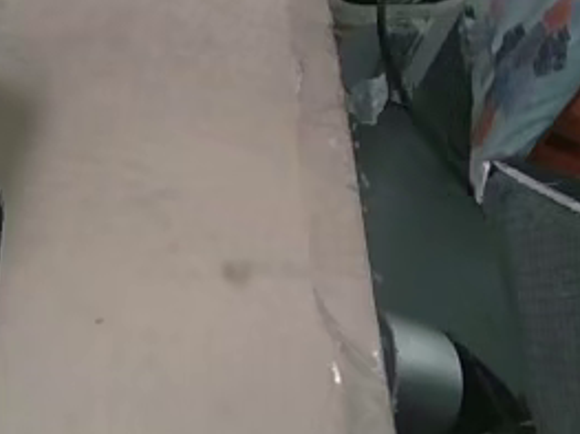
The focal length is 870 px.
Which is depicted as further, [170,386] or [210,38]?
[210,38]

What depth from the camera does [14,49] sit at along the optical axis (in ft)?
1.03

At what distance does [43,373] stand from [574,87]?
3.997 ft

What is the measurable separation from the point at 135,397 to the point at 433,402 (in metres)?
0.20

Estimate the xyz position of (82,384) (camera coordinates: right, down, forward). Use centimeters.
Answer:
(-5.5, 4.5, 23.1)

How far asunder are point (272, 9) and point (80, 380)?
0.21 metres

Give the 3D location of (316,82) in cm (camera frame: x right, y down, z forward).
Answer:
(1.0, -5.6, 36.3)

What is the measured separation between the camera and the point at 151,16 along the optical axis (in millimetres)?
358

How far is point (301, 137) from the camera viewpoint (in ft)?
1.10

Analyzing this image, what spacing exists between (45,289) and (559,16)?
4.085ft

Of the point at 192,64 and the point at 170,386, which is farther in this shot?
the point at 192,64

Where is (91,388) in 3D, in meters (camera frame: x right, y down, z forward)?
(-0.053, 0.046, 0.231)

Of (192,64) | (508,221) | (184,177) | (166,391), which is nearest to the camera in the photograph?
(508,221)

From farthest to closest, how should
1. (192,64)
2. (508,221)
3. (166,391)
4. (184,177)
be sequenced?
(192,64) → (184,177) → (166,391) → (508,221)

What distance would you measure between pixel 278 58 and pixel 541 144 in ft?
3.70

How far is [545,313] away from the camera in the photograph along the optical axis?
9.4cm

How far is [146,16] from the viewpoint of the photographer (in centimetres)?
35.7

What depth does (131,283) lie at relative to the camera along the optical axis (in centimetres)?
26.0

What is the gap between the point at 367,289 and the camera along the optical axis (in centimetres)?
29.3

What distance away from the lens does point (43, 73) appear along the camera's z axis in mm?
311

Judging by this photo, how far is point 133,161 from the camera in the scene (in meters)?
0.29

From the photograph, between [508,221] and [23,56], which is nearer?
[508,221]
